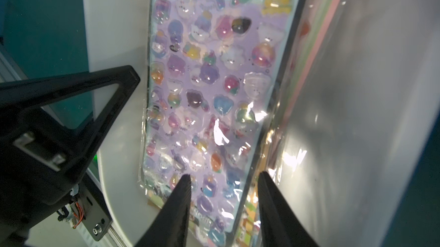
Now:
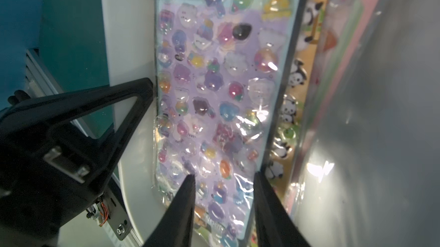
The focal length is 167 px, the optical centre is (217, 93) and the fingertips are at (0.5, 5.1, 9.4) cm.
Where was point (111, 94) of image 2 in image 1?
[91, 80]
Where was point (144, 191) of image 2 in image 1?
[127, 185]
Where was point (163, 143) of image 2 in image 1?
[152, 136]
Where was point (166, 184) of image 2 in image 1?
[154, 178]
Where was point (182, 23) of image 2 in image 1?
[179, 13]
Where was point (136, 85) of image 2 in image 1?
[117, 72]
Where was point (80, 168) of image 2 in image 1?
[55, 156]
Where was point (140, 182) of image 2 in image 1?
[121, 173]
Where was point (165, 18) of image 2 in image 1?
[162, 6]
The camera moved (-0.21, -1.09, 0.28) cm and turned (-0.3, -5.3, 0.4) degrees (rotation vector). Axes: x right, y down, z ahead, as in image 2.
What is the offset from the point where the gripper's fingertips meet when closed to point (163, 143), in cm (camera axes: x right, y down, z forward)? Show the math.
Same point in image 1: (152, 136)
Lens distortion: small, but non-square pixels can throw off triangulation
Depth by eye ≈ 14.3 cm
Right of the camera ≈ -4.7 cm
Down from the camera ≈ 4.0 cm
From the fingertips = (right, down, depth) - fingertips = (-4.7, 4.0, 14.3) - (0.5, 5.1, 9.4) = (-5.2, -1.1, 4.9) cm
Would closing now pinch that exact spot? no
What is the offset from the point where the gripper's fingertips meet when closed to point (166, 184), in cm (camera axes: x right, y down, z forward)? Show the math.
Same point in image 1: (154, 178)
Lens distortion: small
Without the rotation = (154, 178) rotated by (0.3, 5.3, -0.4) degrees = (172, 175)
Disparity in y = 175 - 184 = -9 px, too small to triangulate
Depth by eye ≈ 14.9 cm
Right of the camera ≈ -4.5 cm
Down from the camera ≈ 7.6 cm
From the fingertips = (right, down, depth) - fingertips = (-4.5, 7.6, 14.9) - (0.5, 5.1, 9.4) = (-5.0, 2.5, 5.5) cm
Would closing now pinch that exact spot? no
